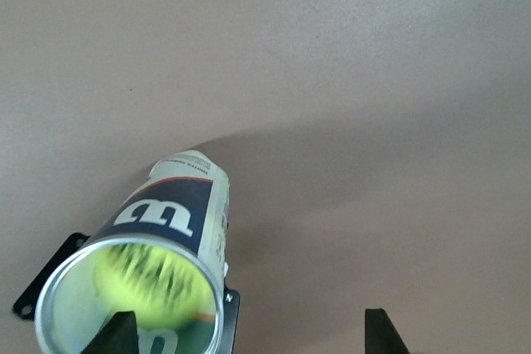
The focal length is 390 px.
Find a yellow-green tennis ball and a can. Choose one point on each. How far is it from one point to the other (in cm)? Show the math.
Yellow-green tennis ball: pixel (151, 281), depth ≈ 18.0 cm
Can: pixel (171, 221), depth ≈ 17.5 cm
Gap across the image ≈ 3.1 cm
Depth gap = 18.0 - 17.5 = 0.5 cm
Straight-line distance = sqrt(gap across the image^2 + depth gap^2) = sqrt(3.1^2 + 0.5^2) = 3.1 cm
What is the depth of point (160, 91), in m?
0.334
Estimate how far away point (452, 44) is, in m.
0.347
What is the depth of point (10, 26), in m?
0.312
